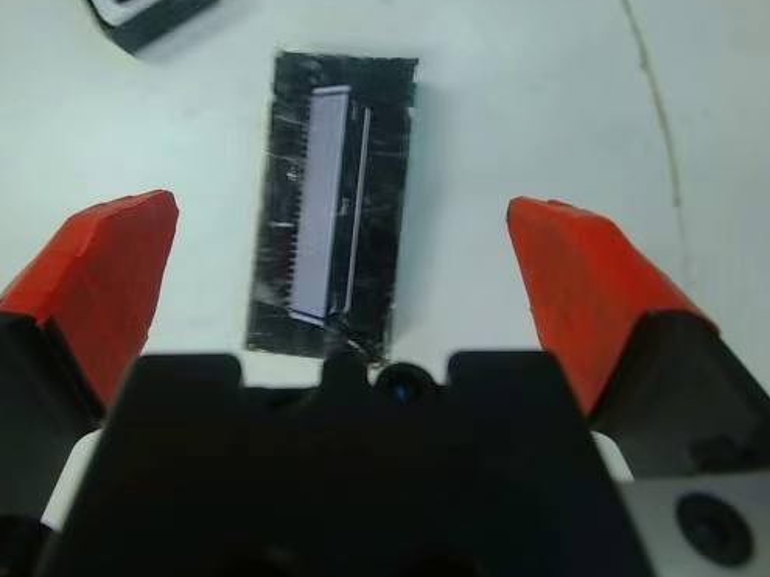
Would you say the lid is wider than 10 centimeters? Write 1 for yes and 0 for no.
0
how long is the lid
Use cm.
Around 11.4 centimeters long.
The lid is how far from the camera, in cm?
Its depth is about 17.4 centimeters.
